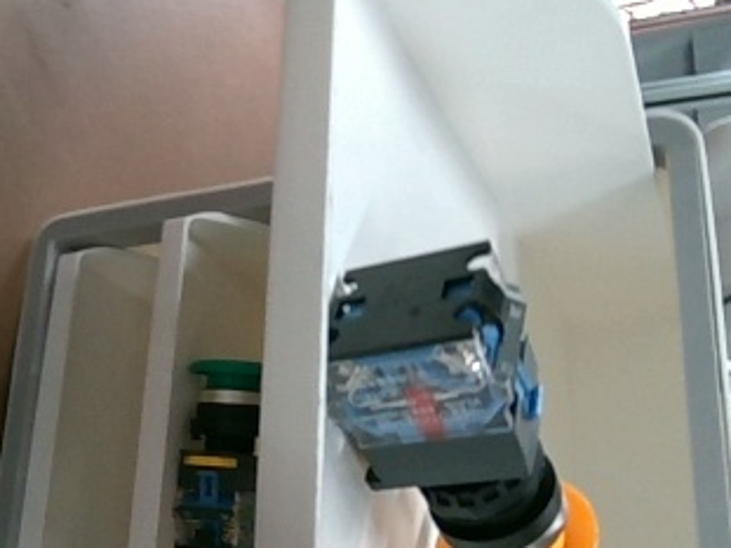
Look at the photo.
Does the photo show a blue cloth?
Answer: No.
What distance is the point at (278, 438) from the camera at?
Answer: Approx. 153 millimetres.
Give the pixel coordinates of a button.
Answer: (450, 422)
